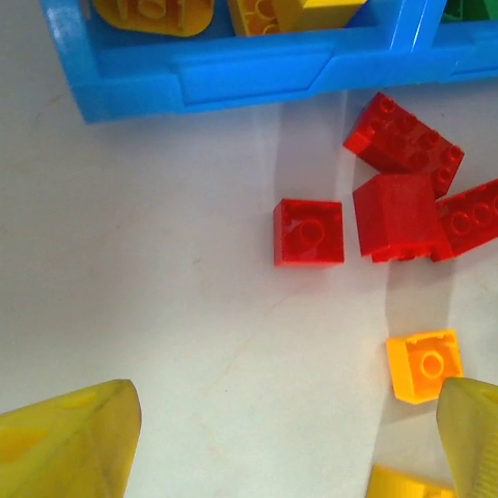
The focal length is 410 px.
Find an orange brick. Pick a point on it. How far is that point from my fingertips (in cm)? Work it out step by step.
Where the fingertips would meet: at (288, 400), depth ~ 9.4 cm
Orange brick: at (424, 358), depth ~ 20.6 cm
Ahead = object depth - fingertip depth = 20.6 - 9.4 = 11.2 cm
Right of the fingertips ~ 7.1 cm
Down from the fingertips ~ 2.1 cm
Total distance = sqrt(ahead**2 + right**2 + down**2) = sqrt(11.2**2 + 7.1**2 + 2.1**2) = 13.4 cm
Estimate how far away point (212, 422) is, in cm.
19.4
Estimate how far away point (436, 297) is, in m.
0.24
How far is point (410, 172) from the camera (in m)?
0.23
